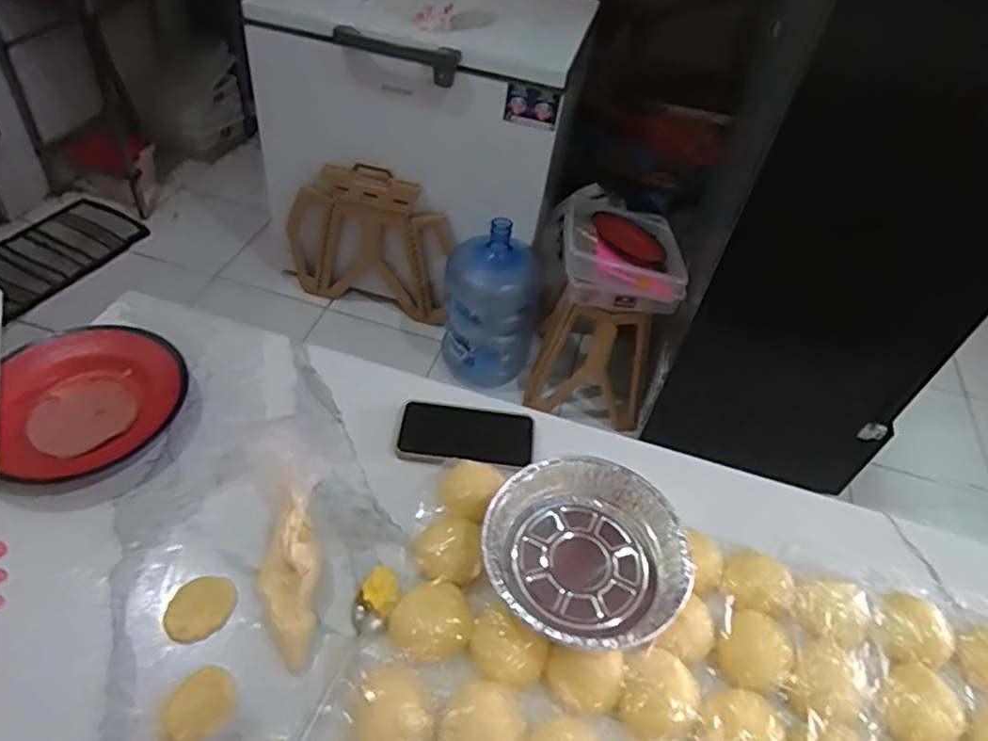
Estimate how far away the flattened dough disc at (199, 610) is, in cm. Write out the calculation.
Edges: (165, 610), (233, 610)
Physical span ≈ 5.9 cm
Apparent span = 233 − 165 = 68 px
Focal length ≈ 640 px
Distance from the camera = focal length × physical span / apparent span = 640 × 5.9 / 68 = 55.5 cm
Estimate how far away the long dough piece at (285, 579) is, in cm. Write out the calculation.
Edges: (296, 489), (281, 658)
Physical span ≈ 14.9 cm
Apparent span = √((296 − 281)² + (658 − 489)²) = 170 px
Distance from the camera = focal length × physical span / apparent span = 640 × 14.9 / 170 = 56.1 cm
